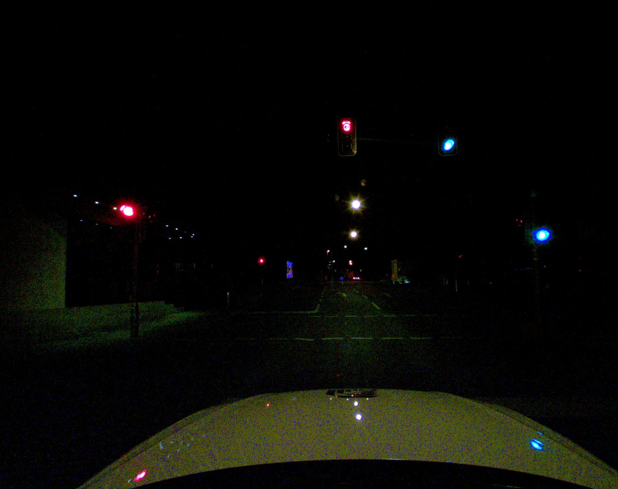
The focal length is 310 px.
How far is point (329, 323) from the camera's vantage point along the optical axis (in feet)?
31.0

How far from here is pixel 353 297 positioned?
19550mm

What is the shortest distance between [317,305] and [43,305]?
33.0 ft

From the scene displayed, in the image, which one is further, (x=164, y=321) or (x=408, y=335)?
(x=164, y=321)

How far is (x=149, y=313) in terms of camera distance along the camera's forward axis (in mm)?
10918

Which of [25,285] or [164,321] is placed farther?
[164,321]

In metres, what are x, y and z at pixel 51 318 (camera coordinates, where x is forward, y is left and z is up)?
(7.66, 5.73, -1.68)

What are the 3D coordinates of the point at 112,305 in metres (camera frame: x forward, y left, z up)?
(9.44, 5.47, -1.74)

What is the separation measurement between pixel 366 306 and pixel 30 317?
36.4ft

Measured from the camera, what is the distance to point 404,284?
3042 cm

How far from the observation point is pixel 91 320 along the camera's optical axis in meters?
8.68

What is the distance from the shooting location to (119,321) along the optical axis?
379 inches

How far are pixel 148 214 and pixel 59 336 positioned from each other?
337cm

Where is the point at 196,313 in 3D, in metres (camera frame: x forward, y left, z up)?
(12.30, 4.23, -2.61)

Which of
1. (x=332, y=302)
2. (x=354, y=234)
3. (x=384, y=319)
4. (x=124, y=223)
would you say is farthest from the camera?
(x=354, y=234)

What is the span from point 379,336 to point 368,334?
1.01 feet

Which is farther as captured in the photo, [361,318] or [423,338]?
[361,318]

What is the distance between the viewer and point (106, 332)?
8602mm

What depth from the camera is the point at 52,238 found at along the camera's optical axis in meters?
7.88

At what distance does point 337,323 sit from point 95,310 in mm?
6531

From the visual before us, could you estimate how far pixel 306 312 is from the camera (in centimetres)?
1243

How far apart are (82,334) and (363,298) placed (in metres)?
14.1

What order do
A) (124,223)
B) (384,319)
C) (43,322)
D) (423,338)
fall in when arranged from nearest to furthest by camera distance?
(423,338) < (43,322) < (124,223) < (384,319)
